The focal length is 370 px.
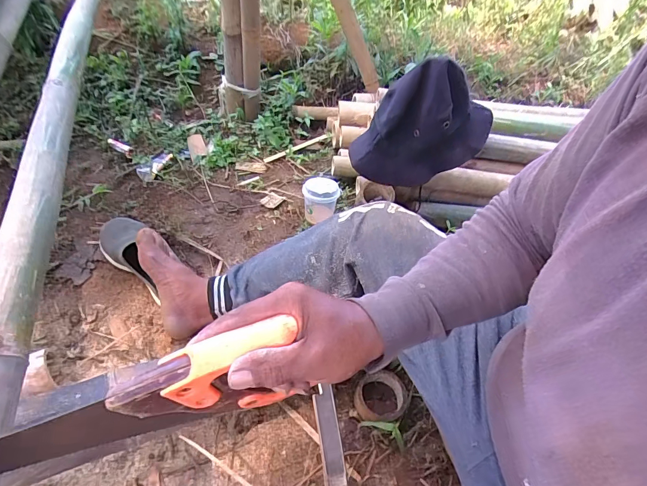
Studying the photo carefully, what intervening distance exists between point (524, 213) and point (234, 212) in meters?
0.753

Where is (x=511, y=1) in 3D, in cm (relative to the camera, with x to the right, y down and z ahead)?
(86.7, -111.3, 170.7)

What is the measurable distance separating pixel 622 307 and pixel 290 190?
90.5 cm

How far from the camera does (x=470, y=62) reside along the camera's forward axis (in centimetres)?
147.2

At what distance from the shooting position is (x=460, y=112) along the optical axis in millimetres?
702

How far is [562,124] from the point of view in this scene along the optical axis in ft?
3.401

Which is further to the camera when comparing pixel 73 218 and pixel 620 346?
pixel 73 218

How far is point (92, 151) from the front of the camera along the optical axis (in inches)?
43.31

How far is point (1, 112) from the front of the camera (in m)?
1.177

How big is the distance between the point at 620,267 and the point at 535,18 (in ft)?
6.468

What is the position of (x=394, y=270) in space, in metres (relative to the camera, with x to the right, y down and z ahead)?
(0.100, 0.038, 0.522)

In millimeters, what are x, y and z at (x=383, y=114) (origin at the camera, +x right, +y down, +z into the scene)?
(114, -244, 703)

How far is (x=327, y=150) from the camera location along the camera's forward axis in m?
1.148

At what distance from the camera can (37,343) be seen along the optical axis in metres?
0.675

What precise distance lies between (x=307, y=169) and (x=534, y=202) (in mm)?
860

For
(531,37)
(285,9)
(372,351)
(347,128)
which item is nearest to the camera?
(372,351)

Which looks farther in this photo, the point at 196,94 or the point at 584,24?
the point at 584,24

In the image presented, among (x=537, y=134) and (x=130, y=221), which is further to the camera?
(x=537, y=134)

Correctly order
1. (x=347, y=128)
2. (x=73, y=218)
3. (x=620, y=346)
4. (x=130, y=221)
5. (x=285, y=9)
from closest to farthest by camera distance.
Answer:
1. (x=620, y=346)
2. (x=130, y=221)
3. (x=73, y=218)
4. (x=347, y=128)
5. (x=285, y=9)

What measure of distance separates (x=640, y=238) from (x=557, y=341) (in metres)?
0.079

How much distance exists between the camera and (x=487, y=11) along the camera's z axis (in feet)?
5.593

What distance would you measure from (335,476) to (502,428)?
229 mm

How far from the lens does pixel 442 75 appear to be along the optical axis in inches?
26.09
